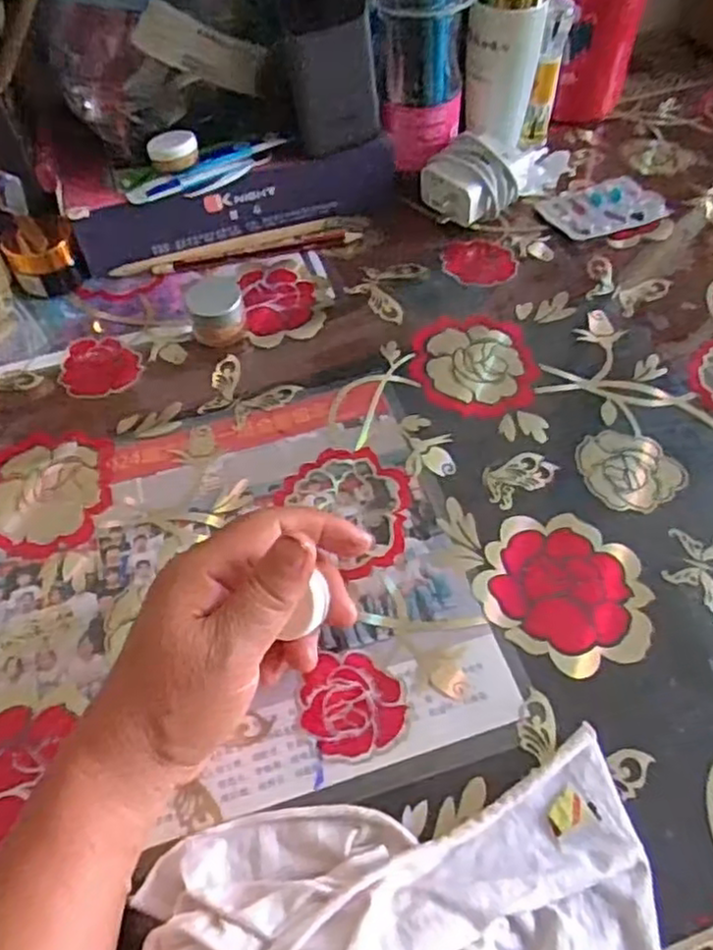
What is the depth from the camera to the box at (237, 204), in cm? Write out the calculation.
Edges: (78, 246), (394, 170)
Real size parallel to the image plane ~ 21.9 cm
Size in pixels = sqrt((394 - 78)**2 + (246 - 170)**2) = 325 px
Focal length ~ 710 px
Depth = focal length * real size / size in pixels = 710 * 21.9 / 325 = 47.8 cm
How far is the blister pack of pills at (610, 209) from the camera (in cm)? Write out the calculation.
Edges: (549, 224), (659, 194)
Real size parallel to the image plane ~ 8.0 cm
Size in pixels = sqrt((659 - 549)**2 + (224 - 194)**2) = 114 px
Depth = focal length * real size / size in pixels = 710 * 8.0 / 114 = 49.8 cm
